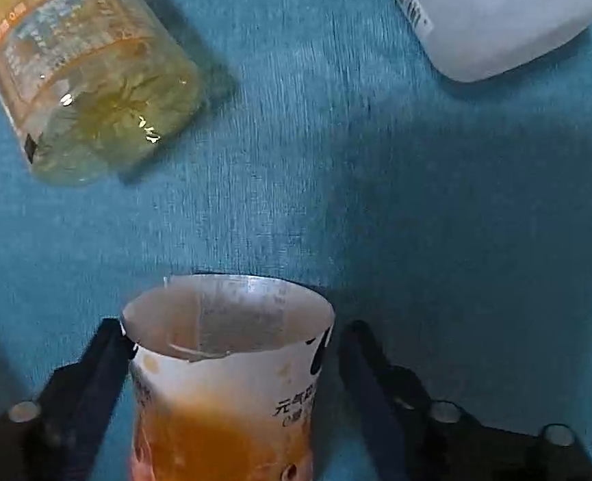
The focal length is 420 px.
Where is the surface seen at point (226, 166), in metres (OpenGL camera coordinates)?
(-0.023, 0.025, -0.140)

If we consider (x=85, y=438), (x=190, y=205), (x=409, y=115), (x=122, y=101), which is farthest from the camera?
(x=190, y=205)

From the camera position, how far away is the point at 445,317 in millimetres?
130

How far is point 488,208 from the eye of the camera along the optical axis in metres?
0.122

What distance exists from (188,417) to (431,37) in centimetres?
10.8

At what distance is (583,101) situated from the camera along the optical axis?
108 mm

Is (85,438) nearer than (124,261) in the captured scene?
Yes

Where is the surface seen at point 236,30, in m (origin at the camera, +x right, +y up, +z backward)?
(-0.019, 0.072, -0.131)

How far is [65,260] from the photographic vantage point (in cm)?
16.4

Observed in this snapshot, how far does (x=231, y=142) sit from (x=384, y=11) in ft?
0.224

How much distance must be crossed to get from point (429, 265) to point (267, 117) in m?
0.071

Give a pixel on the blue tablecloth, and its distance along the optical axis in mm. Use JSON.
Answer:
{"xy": [469, 235], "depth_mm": 124}

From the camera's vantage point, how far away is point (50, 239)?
0.164 m

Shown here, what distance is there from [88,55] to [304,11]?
0.073 m

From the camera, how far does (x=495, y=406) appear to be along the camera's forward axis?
0.129m

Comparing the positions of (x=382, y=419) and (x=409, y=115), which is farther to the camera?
(x=409, y=115)

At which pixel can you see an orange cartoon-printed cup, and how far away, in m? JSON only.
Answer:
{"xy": [223, 434], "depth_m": 0.095}

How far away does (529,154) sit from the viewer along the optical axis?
116 mm

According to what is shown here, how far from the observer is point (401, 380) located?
9.4cm
